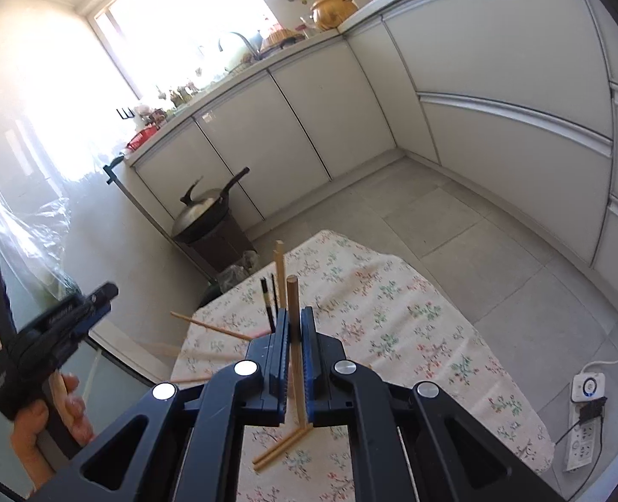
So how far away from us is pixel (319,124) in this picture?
1150 mm
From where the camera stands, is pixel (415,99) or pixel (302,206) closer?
pixel (415,99)
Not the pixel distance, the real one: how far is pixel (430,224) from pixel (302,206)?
697 mm
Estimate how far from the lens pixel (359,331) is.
414 mm
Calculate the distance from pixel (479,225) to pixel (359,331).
642 mm
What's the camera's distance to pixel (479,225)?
758 mm
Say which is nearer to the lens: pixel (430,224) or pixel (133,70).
pixel (430,224)
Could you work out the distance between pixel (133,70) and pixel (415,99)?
1835 mm
